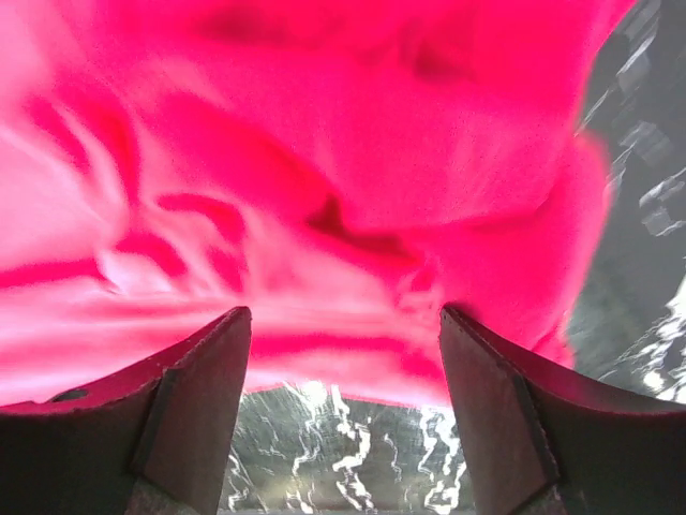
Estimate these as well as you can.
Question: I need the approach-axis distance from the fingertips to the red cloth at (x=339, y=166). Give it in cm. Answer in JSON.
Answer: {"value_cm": 2.5}

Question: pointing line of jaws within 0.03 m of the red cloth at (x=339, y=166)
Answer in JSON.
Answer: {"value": false}

